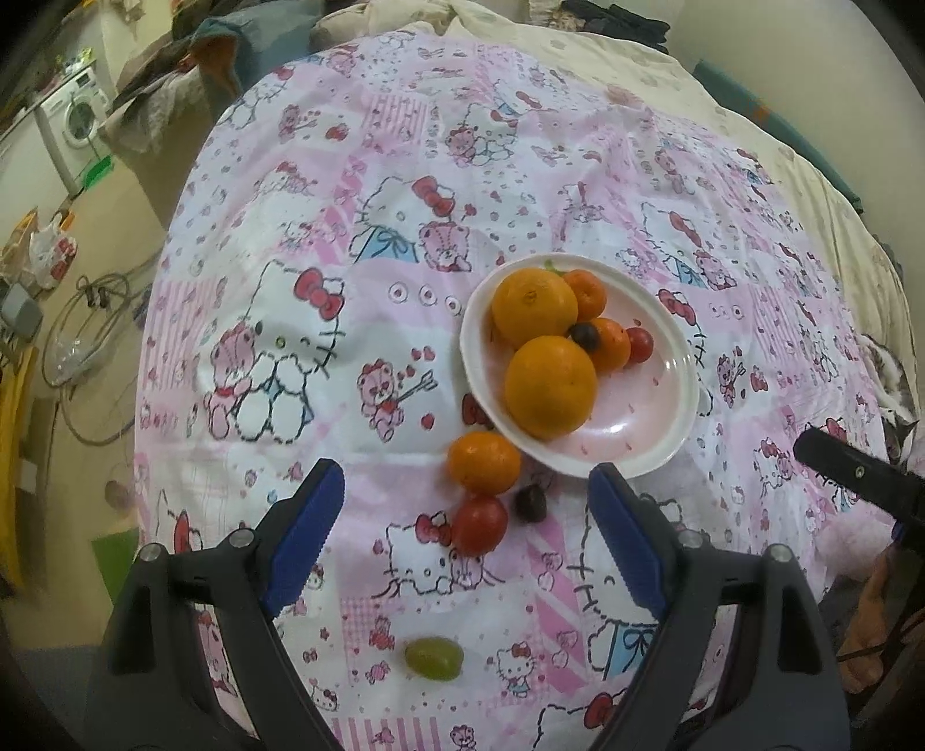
> If a report wrongly lists one of the tangerine located at (550,379) or the red tomato located at (480,525) as the larger, which one does it list? Answer in JSON.
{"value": "the red tomato"}
> Which way should the gripper drift, left or right, to bump into the white plate located at (640,420)? Answer in JSON.
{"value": "right"}
